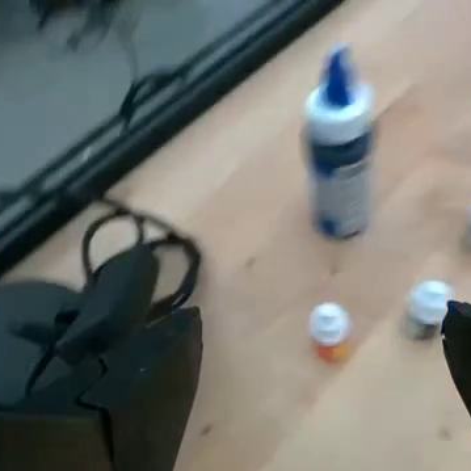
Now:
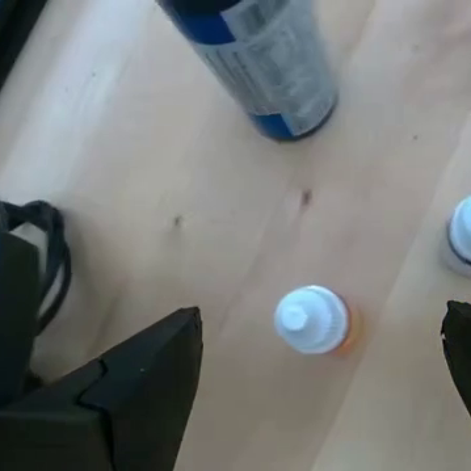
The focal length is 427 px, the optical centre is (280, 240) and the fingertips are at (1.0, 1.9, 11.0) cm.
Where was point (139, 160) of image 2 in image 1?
[238, 218]
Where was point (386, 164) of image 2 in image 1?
[384, 267]
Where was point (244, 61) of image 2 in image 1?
[334, 188]
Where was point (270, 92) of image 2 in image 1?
[338, 207]
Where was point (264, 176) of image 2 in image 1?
[312, 252]
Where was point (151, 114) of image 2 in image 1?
[254, 194]
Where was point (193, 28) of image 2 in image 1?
[317, 163]
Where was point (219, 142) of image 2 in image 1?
[290, 225]
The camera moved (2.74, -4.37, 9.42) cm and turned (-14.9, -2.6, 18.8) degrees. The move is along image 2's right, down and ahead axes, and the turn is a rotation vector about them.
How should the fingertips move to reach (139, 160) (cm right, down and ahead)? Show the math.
Same point in image 1: (238, 218)
Lens distortion: small
With the camera's turn undone = (238, 218) rotated by (14.9, 2.6, -18.8) degrees = (232, 117)
Shift in x = 232 - 139 = 93 px
Pixels from centre = 232 - 280 = -48 px
Depth = (focal length * move right - pixels from centre * move ahead) / shift = (427 * 2.74 - (-48) * 9.42) / 93 = (1169.98 - (-452.16)) / 93 = 1622.14 / 93 = 17.4 cm
Right of the camera = (x - centre x) * depth / focal length = (139 - 280) * 17.4 / 427 = -5.7 cm
Down from the camera = (y - centre y) * depth / focal length = (160 - 240) * 17.4 / 427 = -3.3 cm
Offset = (right, down, depth) - fingertips = (-5.7, -3.3, 17.4) - (1.0, 1.9, 11.0) = (-6.7, -5.2, 6.4) cm
Between the fingers? no
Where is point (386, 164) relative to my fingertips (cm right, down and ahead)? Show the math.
Same point in image 1: (384, 267)
Lens distortion: small
With the camera's turn undone = (384, 267) rotated by (14.9, 2.6, -18.8) degrees = (392, 116)
Shift in y = 116 - 164 = -48 px
Pixels from centre = 116 - 240 = -124 px
Depth = (focal length * move down - pixels from centre * move ahead) / shift = (427 * (-4.37) - (-124) * 9.42) / (-48) = (-1865.99 - (-1168.08)) / (-48) = -697.91 / (-48) = 14.5 cm
Right of the camera = (x - centre x) * depth / focal length = (386 - 280) * 14.5 / 427 = 3.6 cm
Down from the camera = (y - centre y) * depth / focal length = (164 - 240) * 14.5 / 427 = -2.6 cm
Offset = (right, down, depth) - fingertips = (3.6, -2.6, 14.5) - (1.0, 1.9, 11.0) = (2.6, -4.5, 3.5) cm
Between the fingers? no
